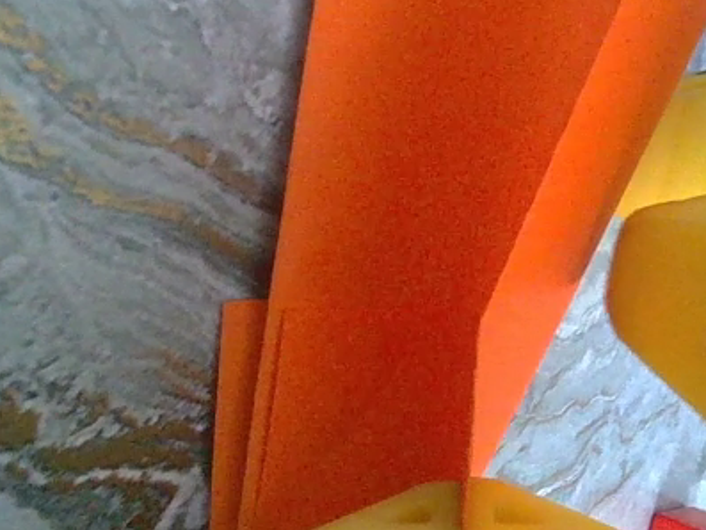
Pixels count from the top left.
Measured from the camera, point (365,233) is 8cm away.
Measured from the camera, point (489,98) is 8cm away.
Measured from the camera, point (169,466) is 8cm away.
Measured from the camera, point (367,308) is 8cm away.
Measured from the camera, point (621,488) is 21cm away.
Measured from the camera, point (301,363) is 8cm away.
